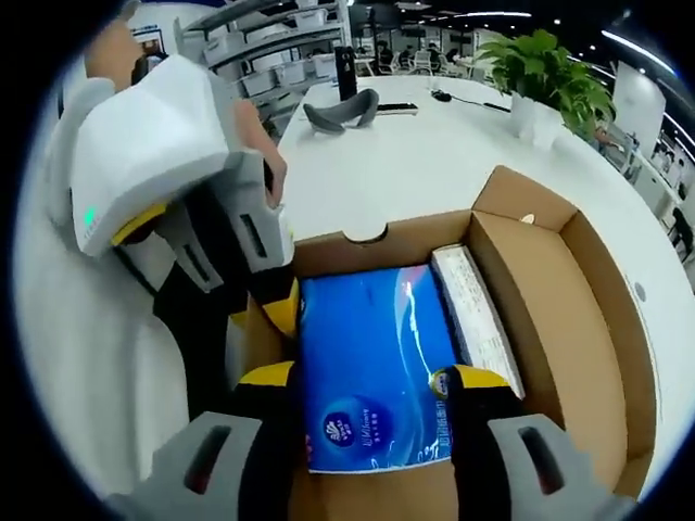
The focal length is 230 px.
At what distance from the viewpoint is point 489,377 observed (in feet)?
0.28

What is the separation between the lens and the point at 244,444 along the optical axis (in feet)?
0.15

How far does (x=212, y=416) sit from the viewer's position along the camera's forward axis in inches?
2.10

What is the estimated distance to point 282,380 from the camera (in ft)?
0.28
